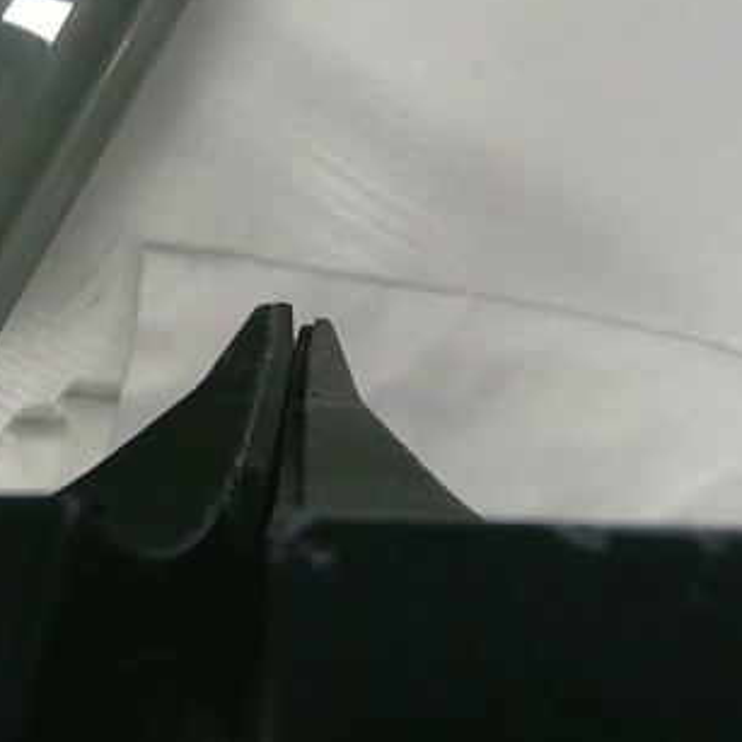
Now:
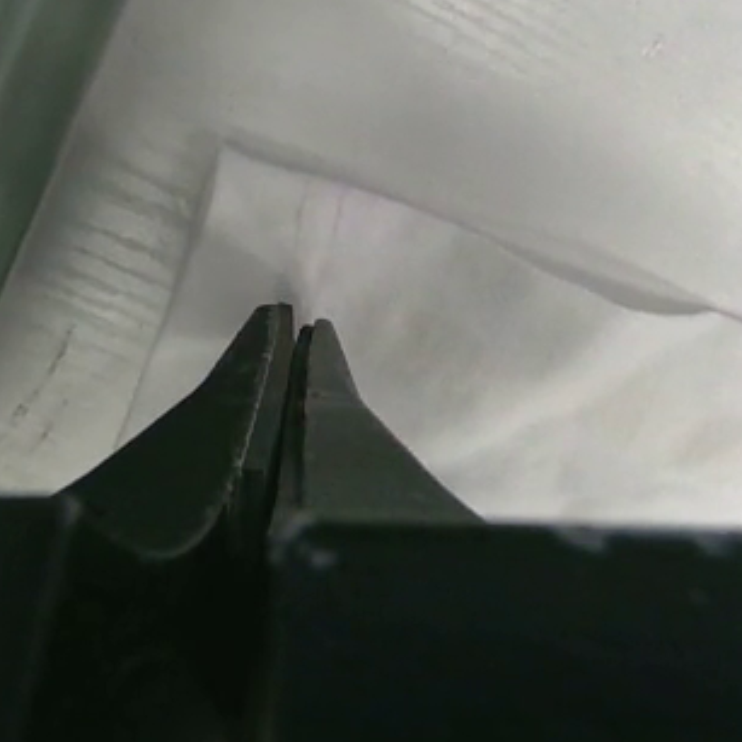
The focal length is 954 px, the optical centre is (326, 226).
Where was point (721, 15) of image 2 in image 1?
[518, 51]
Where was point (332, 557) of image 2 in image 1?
on the gripper
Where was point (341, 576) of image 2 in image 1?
on the gripper
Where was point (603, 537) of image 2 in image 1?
on the gripper
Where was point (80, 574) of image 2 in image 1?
on the gripper
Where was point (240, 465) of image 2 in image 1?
on the gripper
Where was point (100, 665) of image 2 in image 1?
on the gripper
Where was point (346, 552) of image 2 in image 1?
on the gripper
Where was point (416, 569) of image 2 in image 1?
on the gripper
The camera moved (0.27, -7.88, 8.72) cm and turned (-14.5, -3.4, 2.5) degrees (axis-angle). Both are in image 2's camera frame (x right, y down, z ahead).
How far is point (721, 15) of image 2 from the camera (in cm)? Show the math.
Match in image 1: (518, 51)
Lens distortion: small
With the camera's turn undone = (518, 51) rotated by (14.5, 3.4, -2.5) degrees = (583, -232)
Parallax in y = -232 - 15 = -247 px
Pixels from centre = -232 - 226 = -458 px
Depth = (focal length · move down - pixels from centre · move ahead) / parallax = (954 · (-7.88) - (-458) · 8.72) / (-247) = (-7517.52 - (-3993.76)) / (-247) = -3523.76 / (-247) = 14.3 cm
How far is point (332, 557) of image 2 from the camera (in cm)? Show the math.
Match in image 1: it moves with the camera, so can't triangulate
Depth ≈ 3.2 cm
